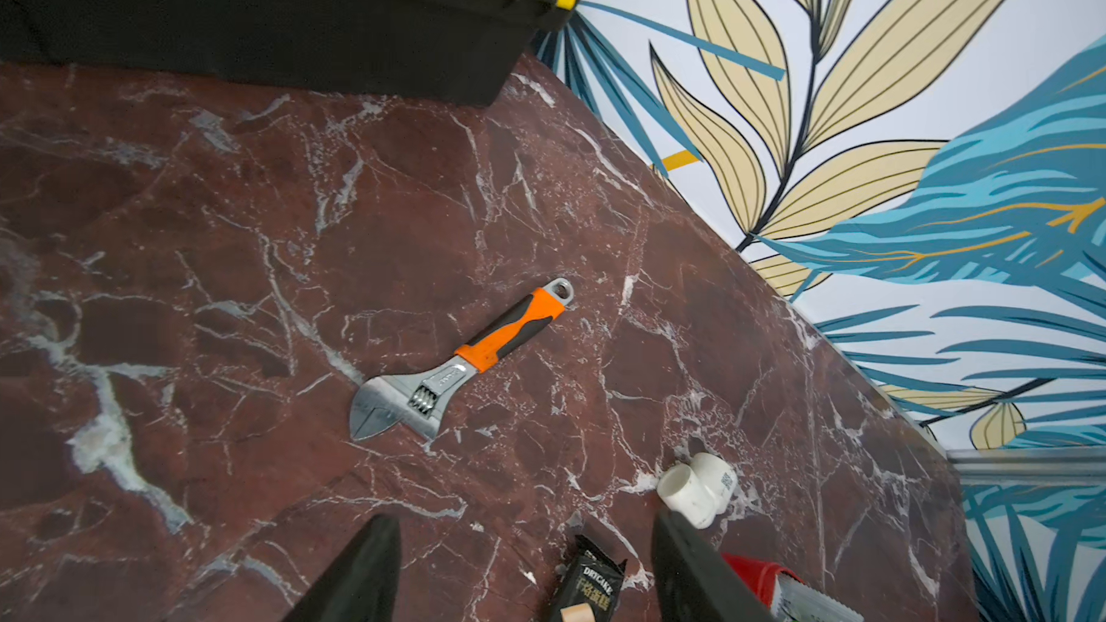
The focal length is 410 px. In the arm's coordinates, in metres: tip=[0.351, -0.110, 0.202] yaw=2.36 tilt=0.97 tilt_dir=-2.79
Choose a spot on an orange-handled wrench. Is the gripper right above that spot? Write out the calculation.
Orange-handled wrench: pixel (461, 368)
Where the gripper would land: (362, 493)
Error right in the image: about 0.054 m
Error up in the image: about 0.075 m
Image right, in the arm's axes = (cos(yaw), sin(yaw)) = (cos(2.36), sin(2.36)) = (-0.710, 0.704)
Image up, in the arm's axes = (-sin(yaw), cos(yaw)) = (-0.704, -0.710)
Move = error right * image right + error up * image up = 0.054 * (-0.710, 0.704) + 0.075 * (-0.704, -0.710) = (-0.091, -0.015) m
New position = tip + move = (0.351, -0.110) + (-0.091, -0.015) = (0.260, -0.125) m
Length of the move = sqrt((-0.091)^2 + (-0.015)^2) = 0.092 m
Lined up (within 0.02 m)? 0.092 >= 0.02, so no
